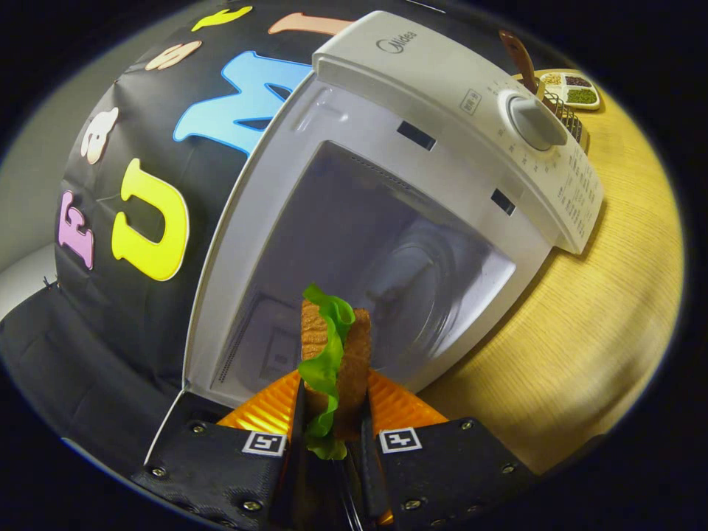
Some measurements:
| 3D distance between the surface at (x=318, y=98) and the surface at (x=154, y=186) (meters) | 0.558 |
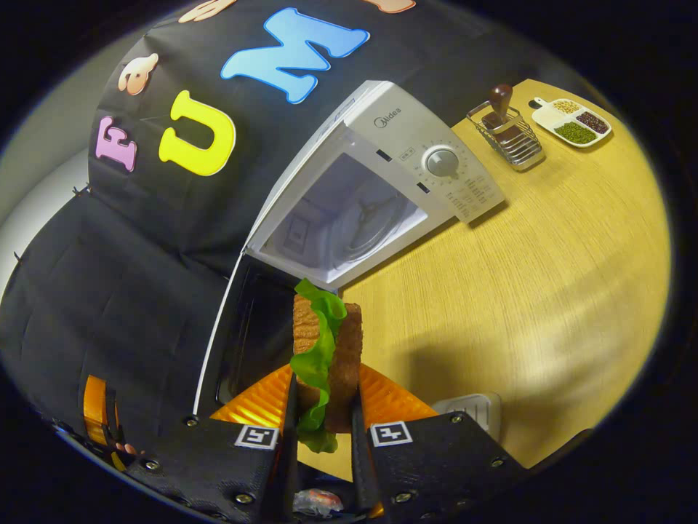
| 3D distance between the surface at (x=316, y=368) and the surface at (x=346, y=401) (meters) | 0.026 |
